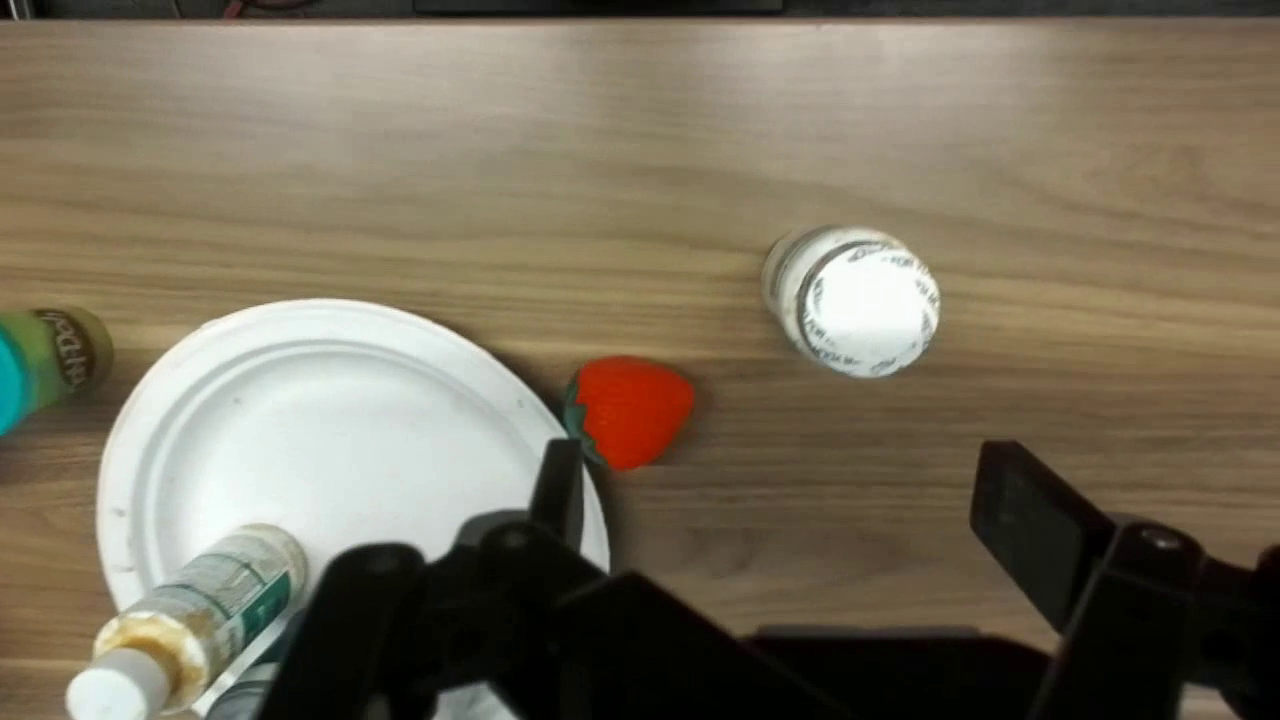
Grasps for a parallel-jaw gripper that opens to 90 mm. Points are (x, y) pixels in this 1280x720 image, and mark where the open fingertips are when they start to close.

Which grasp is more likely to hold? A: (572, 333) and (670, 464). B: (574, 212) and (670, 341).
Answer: A

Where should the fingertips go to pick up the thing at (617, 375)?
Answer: [[546, 375], [714, 411]]

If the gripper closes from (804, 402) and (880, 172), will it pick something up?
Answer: Yes

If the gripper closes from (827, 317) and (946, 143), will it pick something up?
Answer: No

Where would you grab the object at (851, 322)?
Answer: [[791, 377], [896, 205]]

